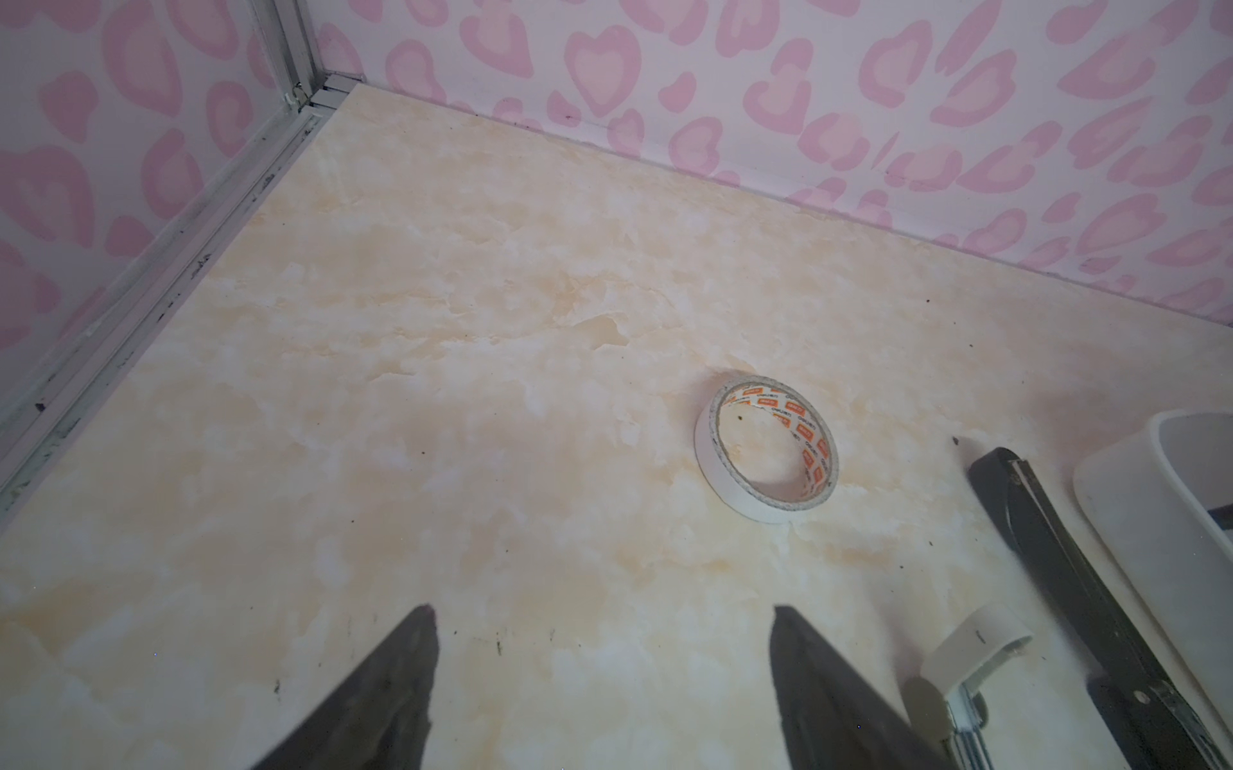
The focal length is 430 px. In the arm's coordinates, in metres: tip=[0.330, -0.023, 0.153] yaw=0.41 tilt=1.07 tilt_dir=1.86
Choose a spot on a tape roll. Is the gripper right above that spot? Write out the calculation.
Tape roll: pixel (765, 453)
Where the gripper would land: (534, 667)
Error right in the image ≈ 0.153 m
Error up in the image ≈ 0.120 m
Image right, in the arm's axes = (cos(yaw), sin(yaw)) = (cos(0.41), sin(0.41)) = (0.917, 0.399)
Image up, in the arm's axes = (-sin(yaw), cos(yaw)) = (-0.399, 0.917)
Move = error right × image right + error up × image up = 0.153 × (0.917, 0.399) + 0.120 × (-0.399, 0.917) = (0.092, 0.171) m
Target = tip + move = (0.330, -0.023) + (0.092, 0.171) = (0.422, 0.148) m
Distance to move = √(0.092² + 0.171²) = 0.194 m
Lined up (within 0.02 m)? 0.194 ≥ 0.02, so no
